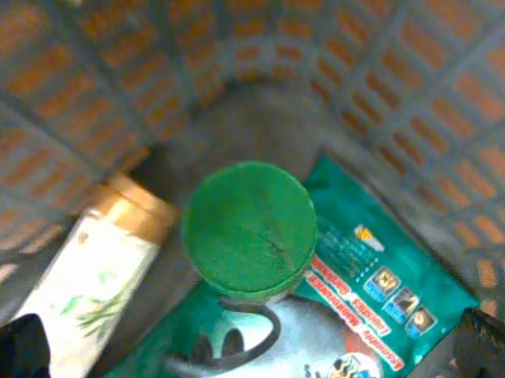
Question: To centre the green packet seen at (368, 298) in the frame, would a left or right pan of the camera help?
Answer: right

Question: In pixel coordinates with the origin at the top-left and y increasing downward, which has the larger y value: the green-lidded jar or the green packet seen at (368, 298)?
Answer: the green packet

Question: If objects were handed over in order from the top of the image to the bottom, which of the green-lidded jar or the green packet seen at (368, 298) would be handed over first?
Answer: the green-lidded jar

